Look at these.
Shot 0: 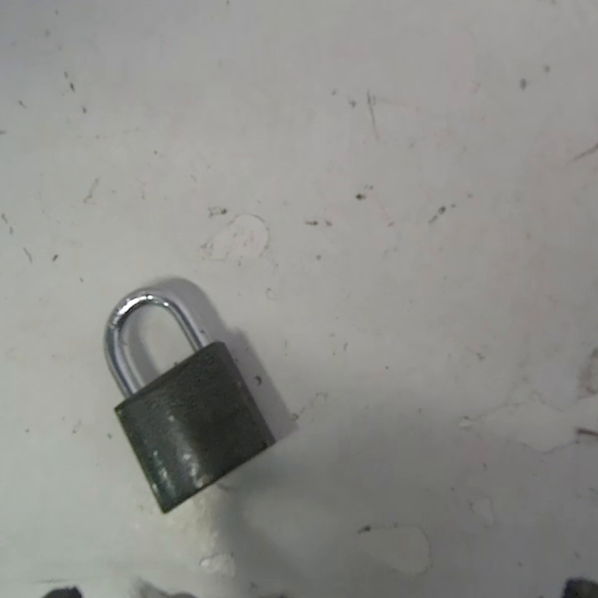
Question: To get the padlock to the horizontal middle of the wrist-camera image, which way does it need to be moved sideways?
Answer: Right.

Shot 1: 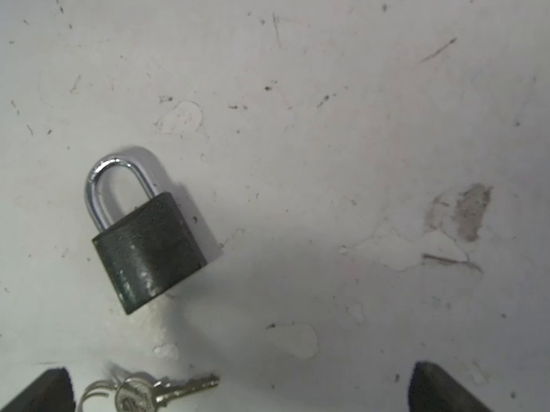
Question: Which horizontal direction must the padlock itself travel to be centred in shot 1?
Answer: Right.

